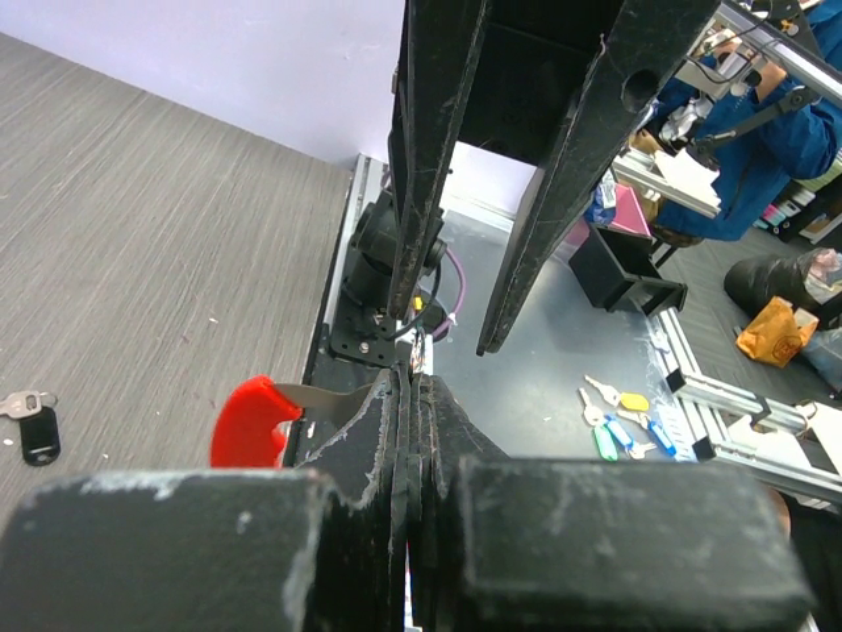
Q: To grab the black tag at (40,428), do I steer left or right?
A: Left
Q: Depth to the black tag at (40,428), please. Report lengths in centimetres.
A: 37.1 cm
